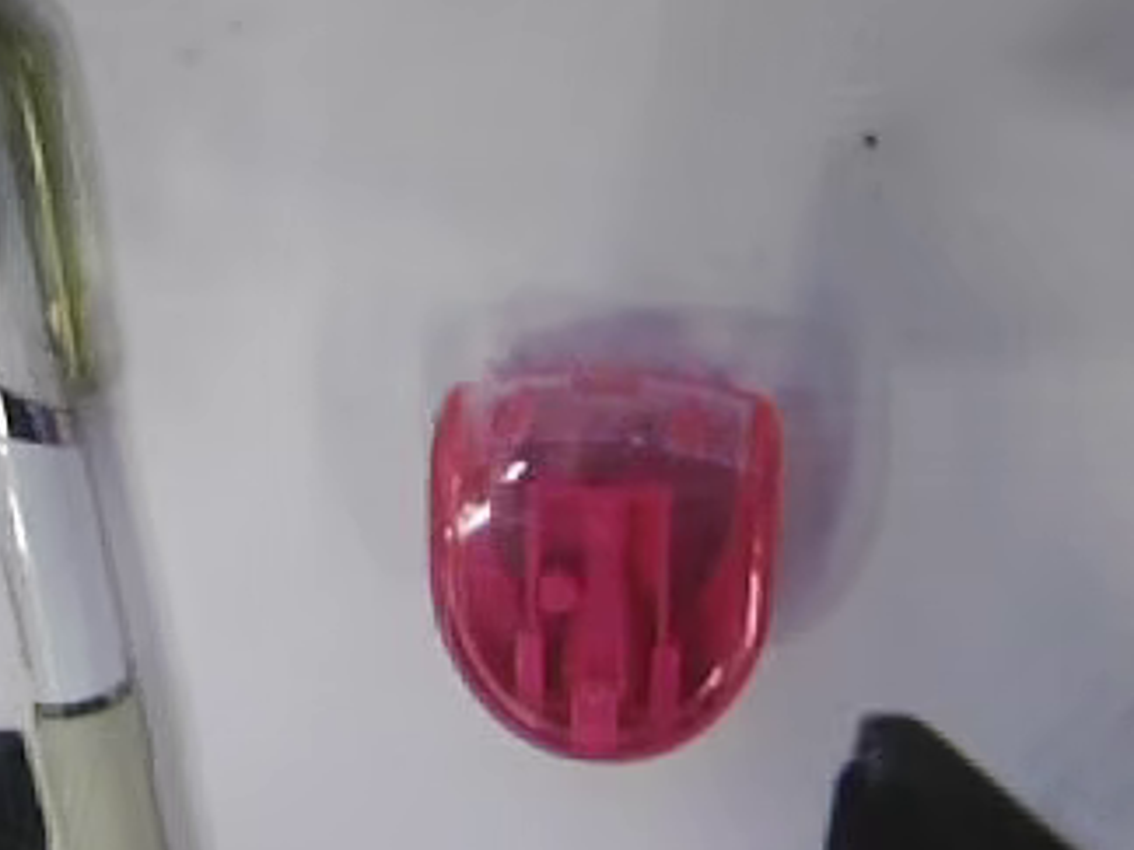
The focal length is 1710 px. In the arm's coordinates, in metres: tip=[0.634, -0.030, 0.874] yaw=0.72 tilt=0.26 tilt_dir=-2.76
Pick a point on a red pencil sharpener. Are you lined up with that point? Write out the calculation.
Red pencil sharpener: at (610, 498)
Going straight down, the gripper lands at: (553, 466)
Offset right in the picture ≈ 0.005 m
Offset up in the picture ≈ -0.003 m
Picture right, in the arm's axes = (cos(yaw), sin(yaw)) = (cos(0.72), sin(0.72)) = (0.752, 0.659)
Picture up, in the arm's axes = (-sin(yaw), cos(yaw)) = (-0.659, 0.752)
Move = offset right × picture right + offset up × picture up = 0.005 × (0.752, 0.659) + (-0.003) × (-0.659, 0.752) = (0.006, 0.001) m
Goal = tip + move = (0.634, -0.030) + (0.006, 0.001) = (0.640, -0.029) m
Distance to move = √(0.006² + 0.001²) = 0.006 m
Lined up (within 0.02 m)? 0.006 < 0.02, so yes
